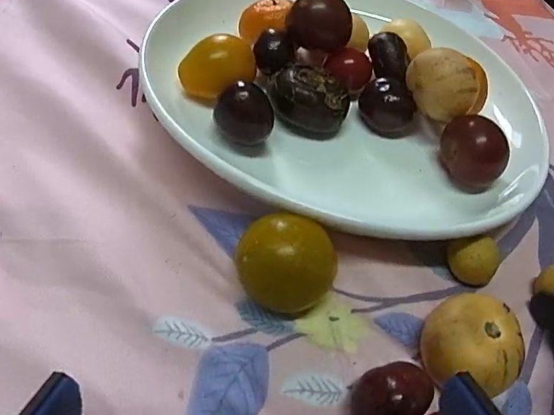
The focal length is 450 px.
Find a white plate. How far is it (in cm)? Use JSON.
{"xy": [361, 182], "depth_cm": 22.6}
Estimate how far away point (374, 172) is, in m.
0.231
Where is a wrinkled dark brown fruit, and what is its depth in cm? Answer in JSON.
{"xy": [308, 97], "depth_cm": 22.2}
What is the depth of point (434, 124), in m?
0.260
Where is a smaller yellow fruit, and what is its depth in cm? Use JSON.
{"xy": [473, 257], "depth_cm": 19.3}
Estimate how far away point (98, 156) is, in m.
0.223
